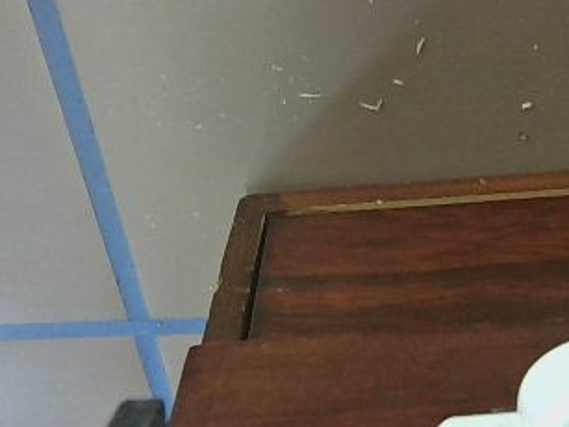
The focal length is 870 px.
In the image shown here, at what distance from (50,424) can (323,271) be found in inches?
8.41

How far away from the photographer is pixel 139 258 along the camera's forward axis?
37.4cm

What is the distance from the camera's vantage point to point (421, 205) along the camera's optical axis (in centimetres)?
32.0

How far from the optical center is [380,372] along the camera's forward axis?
21.2 centimetres

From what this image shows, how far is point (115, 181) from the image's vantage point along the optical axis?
0.350m

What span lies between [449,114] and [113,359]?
0.657 feet

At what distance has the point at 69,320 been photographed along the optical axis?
0.402 m

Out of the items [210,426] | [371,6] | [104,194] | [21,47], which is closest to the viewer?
[210,426]

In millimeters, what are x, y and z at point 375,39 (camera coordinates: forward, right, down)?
(300, 32, -61)

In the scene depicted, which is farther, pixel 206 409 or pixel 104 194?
pixel 104 194

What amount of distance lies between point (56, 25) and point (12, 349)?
173 mm

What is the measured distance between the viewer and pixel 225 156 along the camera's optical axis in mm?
338

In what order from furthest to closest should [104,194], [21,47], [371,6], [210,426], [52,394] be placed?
[52,394] → [104,194] → [21,47] → [371,6] → [210,426]

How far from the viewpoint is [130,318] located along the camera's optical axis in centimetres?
39.7

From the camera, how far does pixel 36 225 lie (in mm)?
369

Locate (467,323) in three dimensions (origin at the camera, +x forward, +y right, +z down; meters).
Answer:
(0.268, 0.057, 0.035)

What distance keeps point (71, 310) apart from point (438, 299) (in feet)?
0.612

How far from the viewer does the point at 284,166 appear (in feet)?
1.106

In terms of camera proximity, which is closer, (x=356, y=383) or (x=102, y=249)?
(x=356, y=383)

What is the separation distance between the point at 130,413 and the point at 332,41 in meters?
0.189

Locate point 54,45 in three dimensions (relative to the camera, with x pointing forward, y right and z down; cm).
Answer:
(31.6, -8.1, -6.0)

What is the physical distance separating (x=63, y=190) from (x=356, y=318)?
0.142 meters

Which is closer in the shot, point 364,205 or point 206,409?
point 206,409
